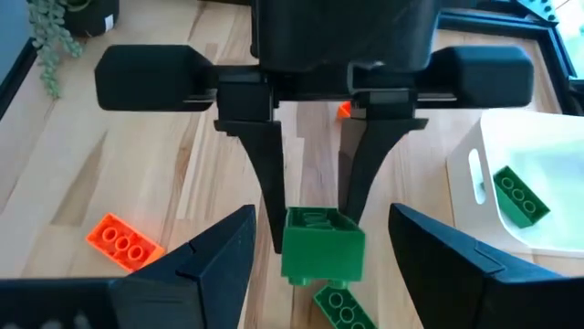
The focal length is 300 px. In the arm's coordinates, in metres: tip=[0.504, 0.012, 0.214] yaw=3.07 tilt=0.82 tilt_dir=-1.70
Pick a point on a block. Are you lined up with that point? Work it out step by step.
Block: at (321, 242)
Going straight down, the gripper lands at: (321, 223)
Gap right in the image ≈ 0.001 m
Gap up in the image ≈ -0.007 m
Image right, in the arm's axes = (cos(yaw), sin(yaw)) = (cos(3.07), sin(3.07)) = (-0.997, 0.072)
Image up, in the arm's axes = (-sin(yaw), cos(yaw)) = (-0.072, -0.997)
Move = gap right × image right + gap up × image up = 0.001 × (-0.997, 0.072) + (-0.007) × (-0.072, -0.997) = (0.000, 0.007) m
New position = tip + move = (0.504, 0.012) + (0.000, 0.007) = (0.504, 0.019) m
Length of the move = √(0.000² + 0.007²) = 0.007 m
Lined up (within 0.02 m)? 0.007 < 0.02, so yes
